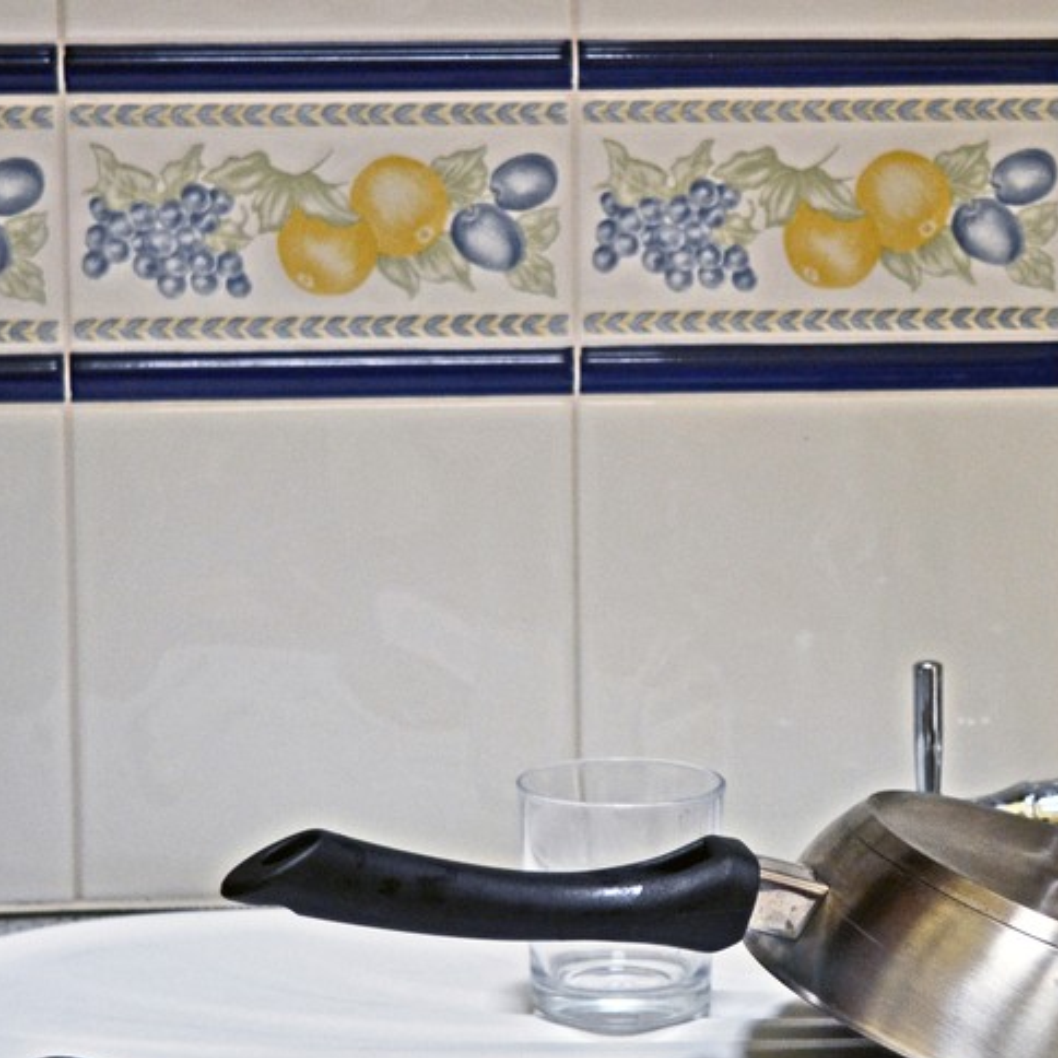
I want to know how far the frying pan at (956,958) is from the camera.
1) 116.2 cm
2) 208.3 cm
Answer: 1
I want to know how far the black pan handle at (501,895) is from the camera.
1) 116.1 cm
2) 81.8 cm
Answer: 1
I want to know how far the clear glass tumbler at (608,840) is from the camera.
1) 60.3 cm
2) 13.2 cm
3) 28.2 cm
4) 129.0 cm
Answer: 4
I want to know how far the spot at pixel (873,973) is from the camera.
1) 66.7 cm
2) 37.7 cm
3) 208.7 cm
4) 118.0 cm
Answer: 4
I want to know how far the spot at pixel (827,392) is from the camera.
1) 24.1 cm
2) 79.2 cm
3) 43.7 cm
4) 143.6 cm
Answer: 4
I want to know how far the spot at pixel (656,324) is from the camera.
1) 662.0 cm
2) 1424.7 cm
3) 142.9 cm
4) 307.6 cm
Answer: 3
